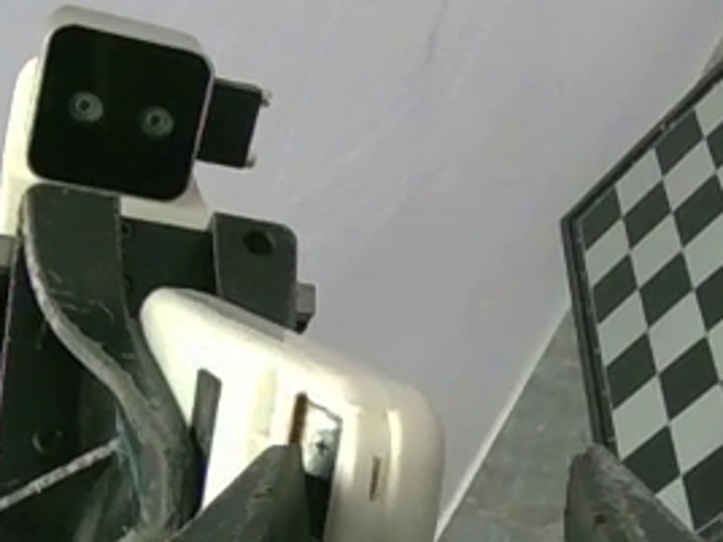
(1) Please compare pixel (710, 173) and pixel (365, 233) and say which is nearer to the camera. Reply in plain English.
Solution: Pretty sure it's pixel (710, 173).
(2) What distance separates pixel (656, 349) from pixel (686, 33)? I need it in mm. Reply in plain English.
Solution: It's about 317 millimeters.
(3) depth of pixel (511, 386) relative to pixel (117, 338), how much more
I need it in mm. Reply in plain English.
Solution: 564 millimeters behind.
(4) Distance from camera to pixel (686, 33): does it exceed 1000 millimeters? Answer yes or no.
Solution: no
(5) How far into the scene is pixel (462, 430), counting from the camera? I need it in mm. Reply in plain English.
Solution: It's roughly 817 millimeters from the lens.
(6) How far does pixel (710, 173) sit from pixel (117, 338)? I need it in mm. Reply in plain English.
Solution: It comes to 490 millimeters.
(7) How far is pixel (656, 349) from where the picture was taken? I need it in mm. Reply in plain English.
Solution: Somewhere near 611 millimeters.
(8) Distance between pixel (511, 386) and pixel (462, 430) please
I need it in mm. Reply in plain English.
Solution: Around 50 millimeters, point to point.
